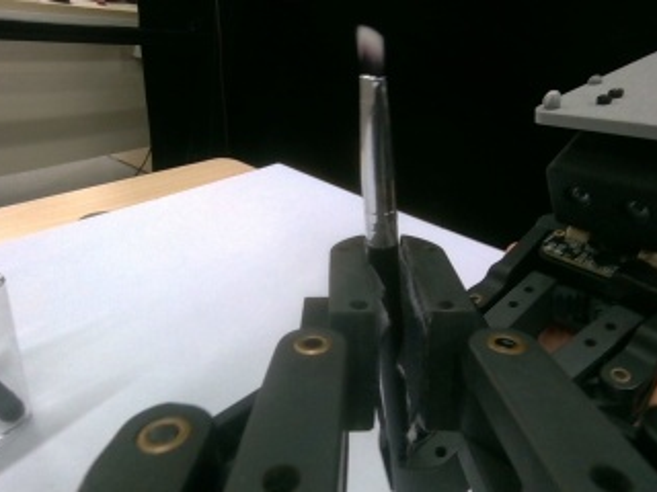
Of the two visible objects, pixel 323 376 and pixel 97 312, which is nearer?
pixel 323 376

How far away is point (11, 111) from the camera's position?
1322 millimetres

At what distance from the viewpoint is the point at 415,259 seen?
9.1 cm

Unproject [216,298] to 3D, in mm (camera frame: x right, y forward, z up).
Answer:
(-86, 345, -40)

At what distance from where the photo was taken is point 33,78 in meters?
1.337

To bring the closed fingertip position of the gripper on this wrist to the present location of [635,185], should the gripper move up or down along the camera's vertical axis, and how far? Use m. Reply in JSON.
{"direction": "up", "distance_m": 0.025}

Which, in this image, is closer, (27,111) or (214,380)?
(214,380)

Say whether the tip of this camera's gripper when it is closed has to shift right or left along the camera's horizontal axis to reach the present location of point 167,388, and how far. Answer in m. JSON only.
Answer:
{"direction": "left", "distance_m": 0.107}

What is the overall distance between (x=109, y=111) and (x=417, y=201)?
3.853 ft

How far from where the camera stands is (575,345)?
0.442 ft

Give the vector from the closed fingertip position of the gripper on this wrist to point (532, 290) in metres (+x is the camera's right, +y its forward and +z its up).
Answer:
(0.062, 0.049, -0.009)

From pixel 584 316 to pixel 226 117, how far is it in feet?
4.650

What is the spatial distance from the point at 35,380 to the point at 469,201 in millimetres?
861

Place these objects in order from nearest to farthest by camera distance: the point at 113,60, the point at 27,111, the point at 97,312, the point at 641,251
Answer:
1. the point at 641,251
2. the point at 97,312
3. the point at 27,111
4. the point at 113,60

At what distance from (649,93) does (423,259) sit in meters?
0.104

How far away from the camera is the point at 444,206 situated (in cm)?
99.7

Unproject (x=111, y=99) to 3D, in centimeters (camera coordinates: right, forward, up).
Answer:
(-75.2, 156.5, 51.1)

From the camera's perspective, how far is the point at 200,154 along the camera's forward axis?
57.30 inches

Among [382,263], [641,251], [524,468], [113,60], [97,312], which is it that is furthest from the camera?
[113,60]

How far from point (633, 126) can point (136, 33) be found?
1.273m

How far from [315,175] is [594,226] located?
1120 mm

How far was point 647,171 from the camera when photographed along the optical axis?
0.128 m

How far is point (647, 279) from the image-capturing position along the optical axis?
5.55 inches

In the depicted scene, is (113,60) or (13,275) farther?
(113,60)

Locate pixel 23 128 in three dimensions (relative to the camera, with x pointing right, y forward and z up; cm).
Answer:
(-92.3, 136.8, 35.8)

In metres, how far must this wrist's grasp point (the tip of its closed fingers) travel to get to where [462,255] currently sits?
0.377

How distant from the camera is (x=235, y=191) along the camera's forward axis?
521 mm
